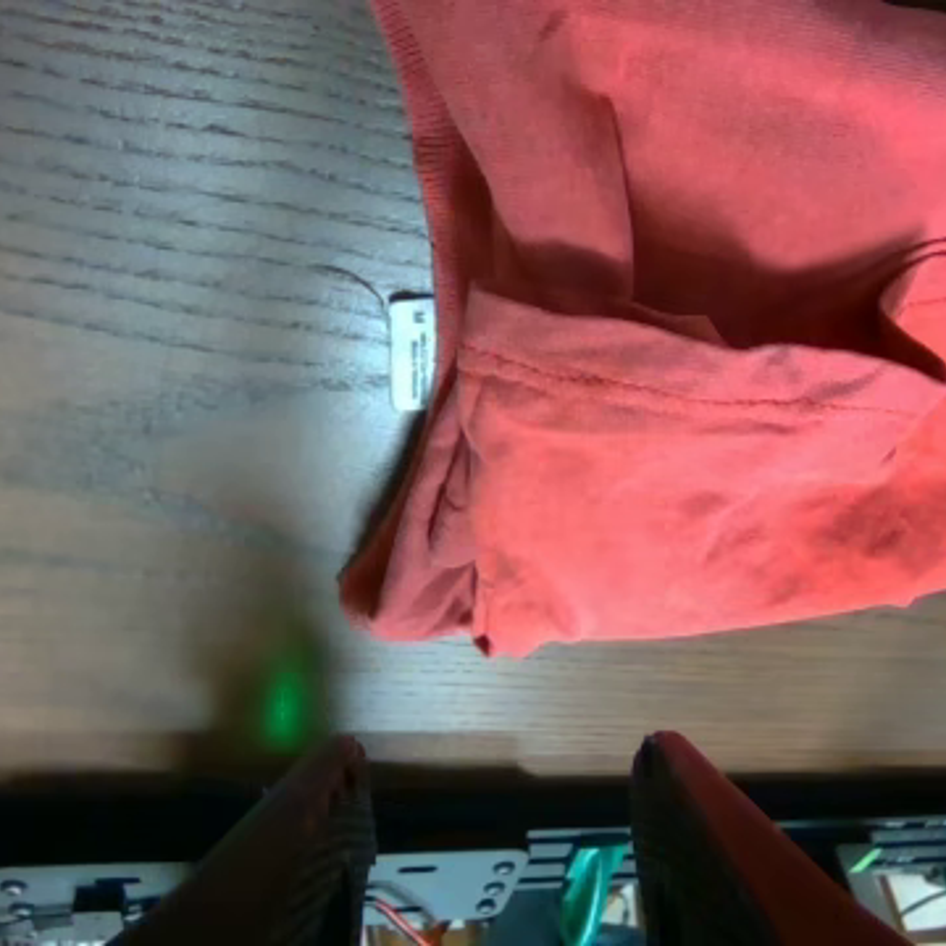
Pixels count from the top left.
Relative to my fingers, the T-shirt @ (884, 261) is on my right.
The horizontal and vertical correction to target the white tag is 0.020 meters left and 0.019 meters up.
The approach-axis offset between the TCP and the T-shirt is 0.118 meters.
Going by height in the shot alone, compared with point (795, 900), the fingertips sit higher.
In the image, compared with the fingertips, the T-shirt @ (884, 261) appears higher.
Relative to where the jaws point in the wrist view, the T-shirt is 0.032 meters up.
